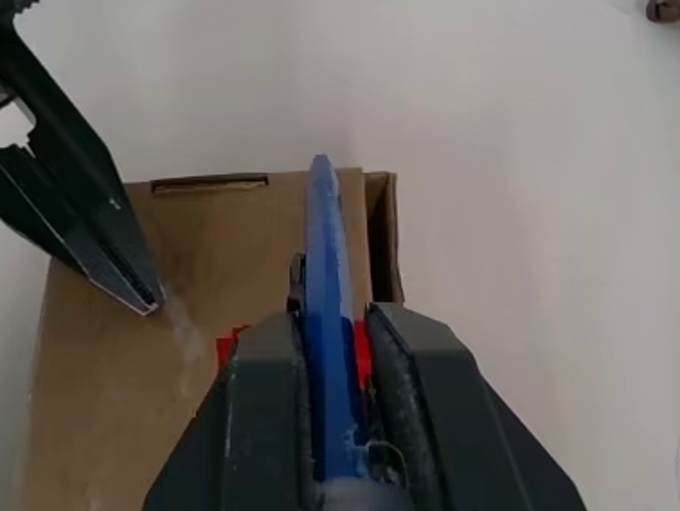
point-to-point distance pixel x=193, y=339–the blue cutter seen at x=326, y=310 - 93 mm
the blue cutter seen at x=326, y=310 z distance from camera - 85 mm
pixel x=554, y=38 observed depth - 292 mm
